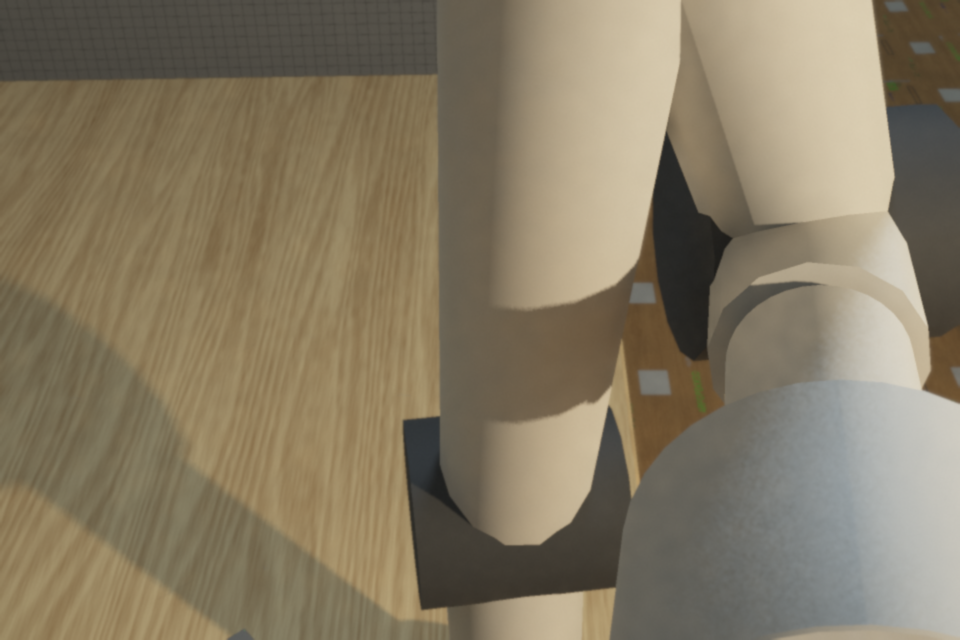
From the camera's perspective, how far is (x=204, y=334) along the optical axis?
80.3cm

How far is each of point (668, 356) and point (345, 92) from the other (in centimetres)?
97.6

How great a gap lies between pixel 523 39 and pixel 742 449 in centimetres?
8.4

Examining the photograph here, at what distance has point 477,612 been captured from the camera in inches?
17.78

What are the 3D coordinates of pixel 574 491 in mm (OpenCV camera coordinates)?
(29, 53, 399)

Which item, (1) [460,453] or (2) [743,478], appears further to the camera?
(1) [460,453]

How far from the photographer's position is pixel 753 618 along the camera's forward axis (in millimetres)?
175

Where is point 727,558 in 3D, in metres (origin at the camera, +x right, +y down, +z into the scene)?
(0.036, 0.035, 0.189)

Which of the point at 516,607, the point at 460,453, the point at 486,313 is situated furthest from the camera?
the point at 516,607

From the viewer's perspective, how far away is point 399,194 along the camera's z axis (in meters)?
0.94

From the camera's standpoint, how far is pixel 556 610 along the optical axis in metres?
0.45

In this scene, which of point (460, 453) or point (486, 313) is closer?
point (486, 313)

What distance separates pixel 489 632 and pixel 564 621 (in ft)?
0.09

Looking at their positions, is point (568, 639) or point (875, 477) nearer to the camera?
point (875, 477)

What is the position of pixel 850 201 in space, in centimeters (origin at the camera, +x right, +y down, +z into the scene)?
(8.8, -2.8, 30.7)

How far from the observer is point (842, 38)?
0.26 meters

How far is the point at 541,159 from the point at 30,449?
1.771 ft

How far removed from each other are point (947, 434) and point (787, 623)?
0.179 ft

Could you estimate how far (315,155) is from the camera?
987 mm

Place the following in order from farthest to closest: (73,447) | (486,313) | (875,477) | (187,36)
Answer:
1. (187,36)
2. (73,447)
3. (486,313)
4. (875,477)

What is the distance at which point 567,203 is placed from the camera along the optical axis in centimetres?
27.2

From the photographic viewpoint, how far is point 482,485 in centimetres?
38.9

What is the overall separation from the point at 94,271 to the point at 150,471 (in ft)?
0.70
